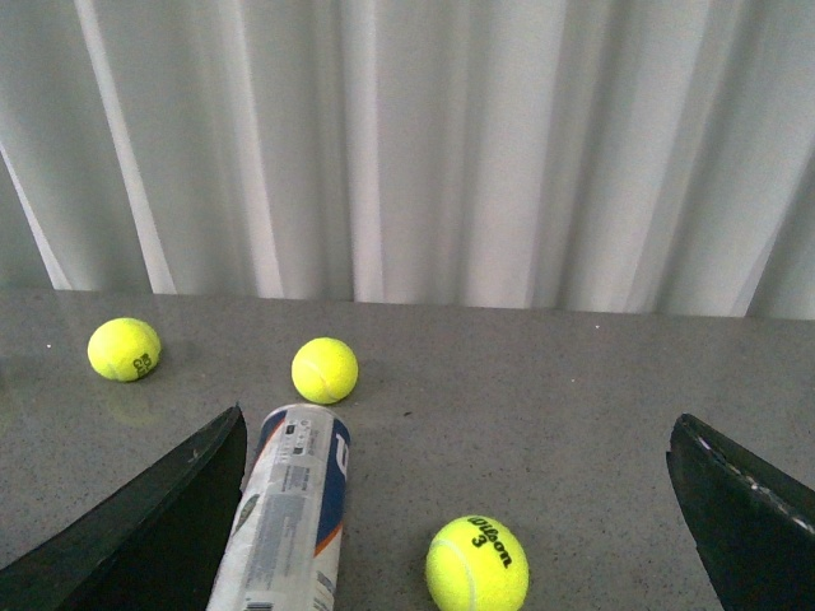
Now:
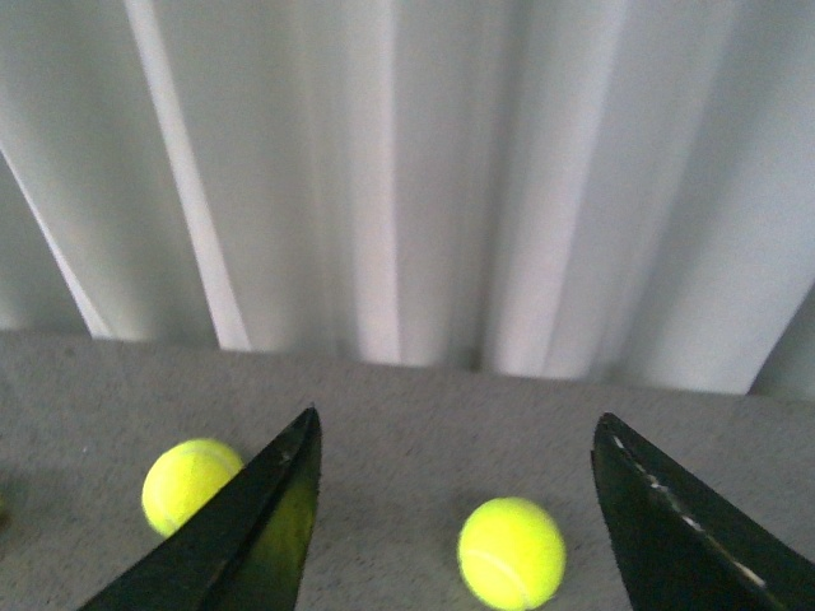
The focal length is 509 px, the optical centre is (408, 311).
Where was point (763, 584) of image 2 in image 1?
on the gripper
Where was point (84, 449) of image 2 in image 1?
[47, 346]
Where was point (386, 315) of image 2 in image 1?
[265, 253]
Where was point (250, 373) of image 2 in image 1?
[173, 306]
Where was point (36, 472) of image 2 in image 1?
[12, 358]
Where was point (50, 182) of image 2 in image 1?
[33, 161]
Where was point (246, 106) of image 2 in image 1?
[165, 110]
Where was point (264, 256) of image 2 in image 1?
[180, 213]
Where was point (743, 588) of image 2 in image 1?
on the gripper
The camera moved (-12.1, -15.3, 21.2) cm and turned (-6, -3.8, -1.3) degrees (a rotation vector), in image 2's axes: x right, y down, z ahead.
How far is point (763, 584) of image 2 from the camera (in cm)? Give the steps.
Same point in image 1: it moves with the camera, so can't triangulate
Depth by eye ≈ 6.0 cm
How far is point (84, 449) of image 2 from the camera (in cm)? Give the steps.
Same point in image 1: (47, 346)
Lens distortion: small
Without the rotation = (47, 346) rotated by (6, 3.8, 1.3) degrees = (96, 285)
Parallax in y = 285 - 449 = -164 px
Pixels from centre = 285 - 311 = -26 px
Depth = (focal length × move down - pixels from centre × move ahead) / parallax = (509 × (-15.3) - (-26) × 21.2) / (-164) = (-7787.7 - (-551.2)) / (-164) = -7236.5 / (-164) = 44.1 cm
